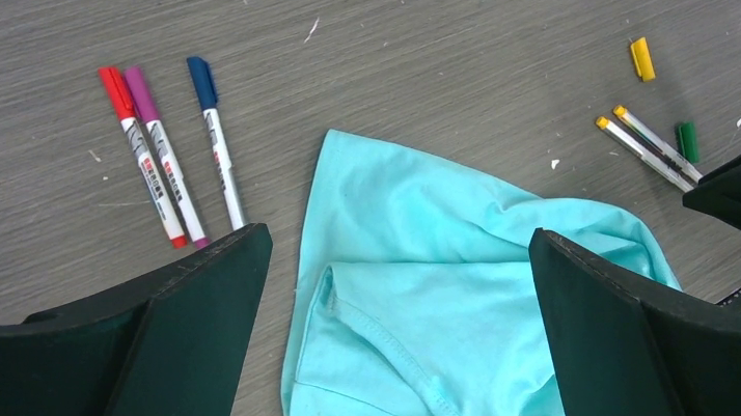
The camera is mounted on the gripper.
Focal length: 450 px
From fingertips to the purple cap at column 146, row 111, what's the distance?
From the end effector fingertips to the purple cap at column 146, row 111 it is 26.1 cm.

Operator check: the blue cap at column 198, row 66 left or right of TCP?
In this image, the blue cap at column 198, row 66 sits on the gripper's left.

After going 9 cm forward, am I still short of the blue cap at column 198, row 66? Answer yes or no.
Yes

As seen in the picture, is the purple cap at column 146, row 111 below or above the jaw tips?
In the picture, the purple cap at column 146, row 111 is above the jaw tips.

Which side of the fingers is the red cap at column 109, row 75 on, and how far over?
The sideways correction needed to align the end effector with the red cap at column 109, row 75 is 20.8 cm left.

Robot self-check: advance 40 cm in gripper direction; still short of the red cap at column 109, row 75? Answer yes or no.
No

